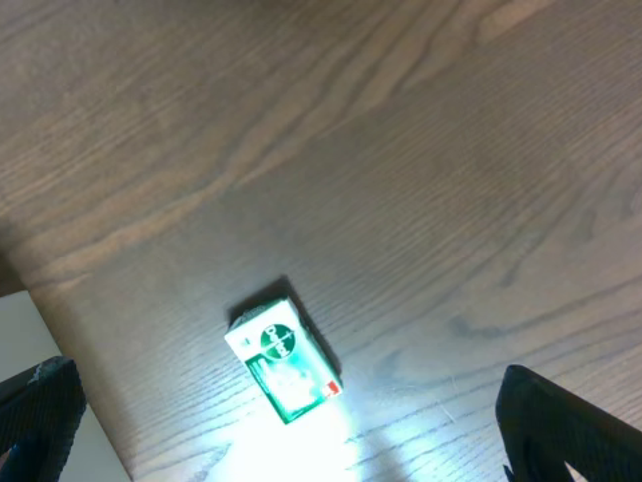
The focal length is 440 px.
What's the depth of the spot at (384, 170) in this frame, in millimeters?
Its depth is about 351 mm.
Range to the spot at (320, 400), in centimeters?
Close to 33.5 cm.
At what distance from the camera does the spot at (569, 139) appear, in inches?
The depth is 14.2 in.
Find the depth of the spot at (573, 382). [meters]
Roughly 0.377 m.
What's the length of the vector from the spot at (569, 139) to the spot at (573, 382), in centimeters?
Straight line: 19.8 cm.
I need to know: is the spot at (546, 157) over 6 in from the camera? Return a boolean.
true
